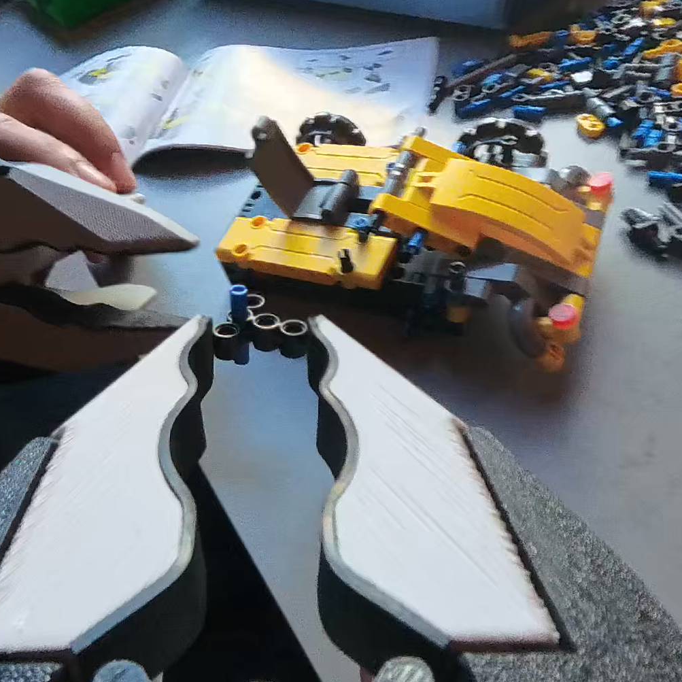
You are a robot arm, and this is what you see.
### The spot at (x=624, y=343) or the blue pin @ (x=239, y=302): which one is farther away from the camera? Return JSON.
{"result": "spot at (x=624, y=343)"}

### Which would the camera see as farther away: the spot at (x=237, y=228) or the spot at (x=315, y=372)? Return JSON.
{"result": "spot at (x=237, y=228)"}

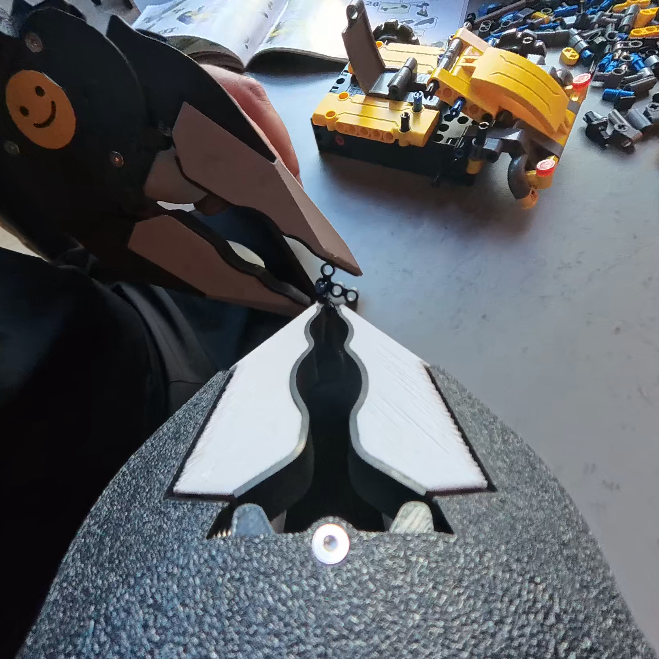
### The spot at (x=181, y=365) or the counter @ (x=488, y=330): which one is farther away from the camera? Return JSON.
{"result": "spot at (x=181, y=365)"}

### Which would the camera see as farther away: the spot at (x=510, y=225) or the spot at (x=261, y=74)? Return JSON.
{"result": "spot at (x=261, y=74)"}

